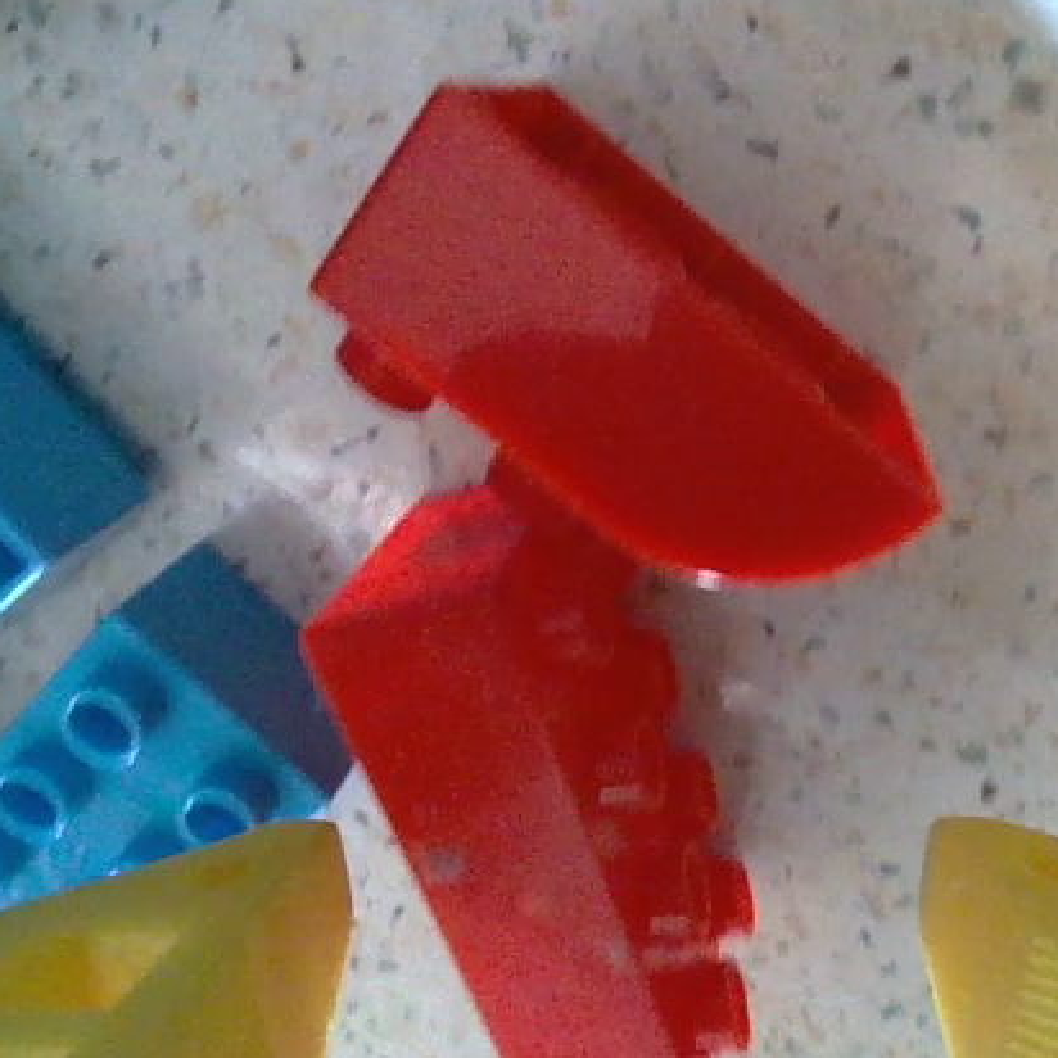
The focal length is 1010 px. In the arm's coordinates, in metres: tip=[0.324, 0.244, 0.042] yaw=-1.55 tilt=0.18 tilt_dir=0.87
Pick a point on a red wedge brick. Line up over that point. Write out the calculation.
Red wedge brick: pixel (615, 409)
Where the gripper would land: (634, 856)
Error right in the image ≈ -0.001 m
Error up in the image ≈ 0.044 m
Image right, in the arm's axes = (cos(yaw), sin(yaw)) = (cos(-1.55), sin(-1.55)) = (0.021, -1.000)
Image up, in the arm's axes = (-sin(yaw), cos(yaw)) = (1.000, 0.021)
Move = error right × image right + error up × image up = -0.001 × (0.021, -1.000) + 0.044 × (1.000, 0.021) = (0.044, 0.002) m
New position = tip + move = (0.324, 0.244) + (0.044, 0.002) = (0.368, 0.246) m
Distance to move = √(0.044² + 0.002²) = 0.044 m
Lined up already (within 0.02 m)? 0.044 ≥ 0.02, so no
